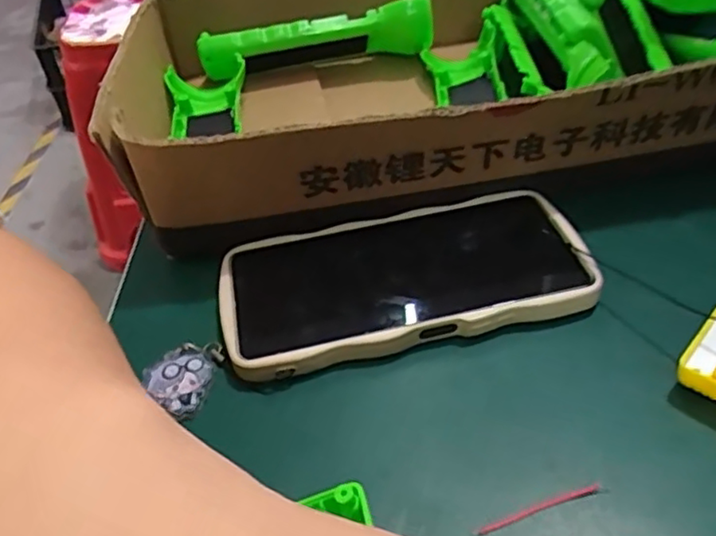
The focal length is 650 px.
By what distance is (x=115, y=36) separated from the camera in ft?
4.314

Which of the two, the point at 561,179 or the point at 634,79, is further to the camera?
the point at 561,179

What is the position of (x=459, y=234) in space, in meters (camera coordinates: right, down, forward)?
(0.052, -0.017, 0.332)

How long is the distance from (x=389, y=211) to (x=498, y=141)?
2.55 inches

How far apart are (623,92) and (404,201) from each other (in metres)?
0.115

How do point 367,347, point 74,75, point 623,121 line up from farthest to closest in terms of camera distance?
point 74,75 > point 623,121 > point 367,347

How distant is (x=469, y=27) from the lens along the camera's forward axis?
0.490 metres

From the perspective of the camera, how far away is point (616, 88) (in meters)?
0.290

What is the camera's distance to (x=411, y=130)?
293 mm

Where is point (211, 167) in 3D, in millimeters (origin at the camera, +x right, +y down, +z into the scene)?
(-67, -46, 293)

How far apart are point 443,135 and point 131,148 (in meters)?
0.142

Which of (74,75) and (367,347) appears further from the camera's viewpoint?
(74,75)

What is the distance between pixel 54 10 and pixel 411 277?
7.715 feet

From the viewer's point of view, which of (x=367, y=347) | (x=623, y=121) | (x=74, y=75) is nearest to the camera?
(x=367, y=347)

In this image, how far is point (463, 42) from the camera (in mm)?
491

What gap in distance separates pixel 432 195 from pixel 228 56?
196mm

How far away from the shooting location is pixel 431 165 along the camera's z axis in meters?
0.315

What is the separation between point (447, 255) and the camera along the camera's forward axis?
1.074 ft

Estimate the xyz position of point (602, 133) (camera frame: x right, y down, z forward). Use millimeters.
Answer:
(121, -67, 314)

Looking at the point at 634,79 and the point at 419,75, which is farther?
the point at 419,75

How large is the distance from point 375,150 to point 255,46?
0.188 m

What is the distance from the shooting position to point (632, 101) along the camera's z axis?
0.982ft

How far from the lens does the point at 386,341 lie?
0.275m
